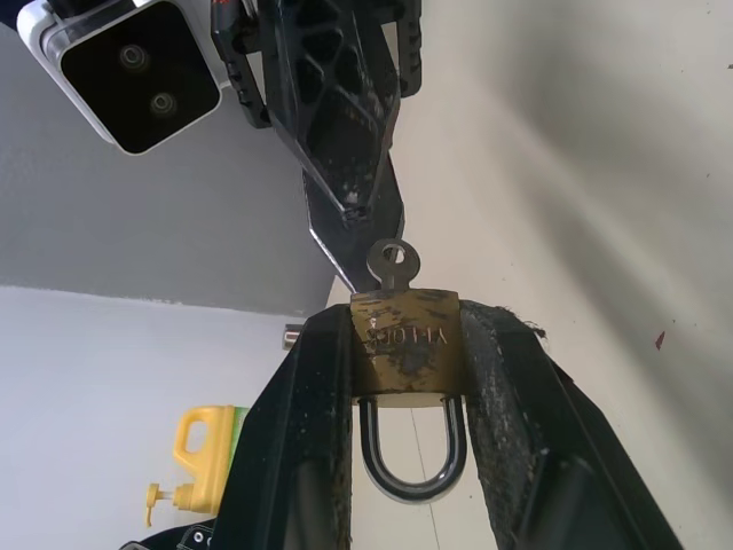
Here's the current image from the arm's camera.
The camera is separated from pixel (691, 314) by 150 millimeters.
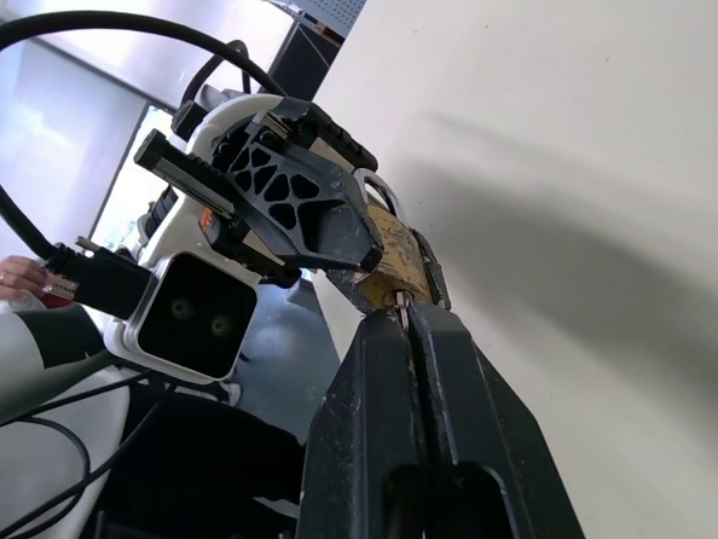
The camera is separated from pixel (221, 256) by 180 millimeters.
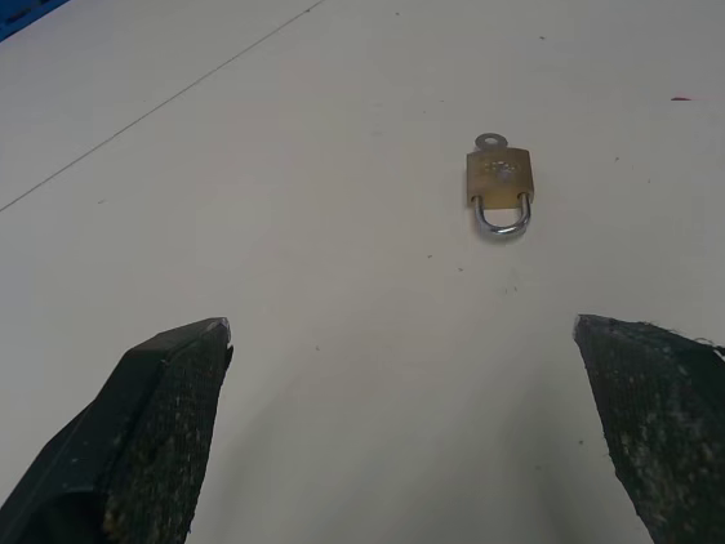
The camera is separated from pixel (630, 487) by 81 millimeters.
